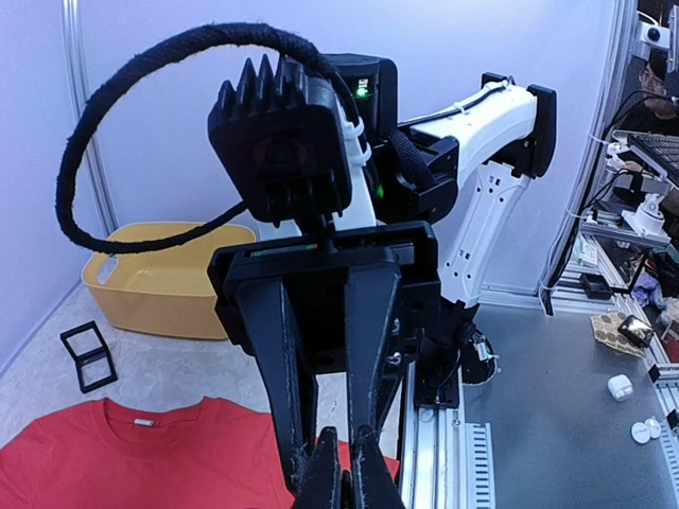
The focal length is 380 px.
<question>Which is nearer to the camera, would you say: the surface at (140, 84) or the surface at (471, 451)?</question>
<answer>surface at (471, 451)</answer>
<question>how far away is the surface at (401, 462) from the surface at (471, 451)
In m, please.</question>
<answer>0.101</answer>
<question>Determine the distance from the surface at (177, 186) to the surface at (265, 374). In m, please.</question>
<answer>0.728</answer>
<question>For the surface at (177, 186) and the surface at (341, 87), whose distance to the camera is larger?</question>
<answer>surface at (177, 186)</answer>
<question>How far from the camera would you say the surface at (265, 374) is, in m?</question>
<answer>0.115</answer>
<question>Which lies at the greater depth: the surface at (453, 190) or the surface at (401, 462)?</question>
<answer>surface at (401, 462)</answer>
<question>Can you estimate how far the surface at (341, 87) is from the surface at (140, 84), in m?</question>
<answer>0.710</answer>
